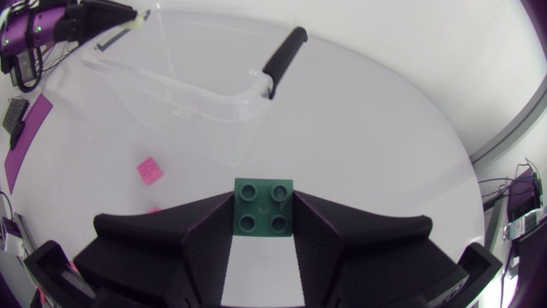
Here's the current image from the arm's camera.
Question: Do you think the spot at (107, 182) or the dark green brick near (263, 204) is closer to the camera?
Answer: the dark green brick near (263, 204)

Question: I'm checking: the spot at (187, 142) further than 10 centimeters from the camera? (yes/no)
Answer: yes

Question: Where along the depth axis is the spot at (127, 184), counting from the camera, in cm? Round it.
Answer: approx. 26 centimeters

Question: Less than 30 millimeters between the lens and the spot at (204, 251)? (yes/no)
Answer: no

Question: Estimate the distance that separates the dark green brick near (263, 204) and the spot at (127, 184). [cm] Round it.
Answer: approx. 28 centimeters

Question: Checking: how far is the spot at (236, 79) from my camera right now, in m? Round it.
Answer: approx. 0.35 meters

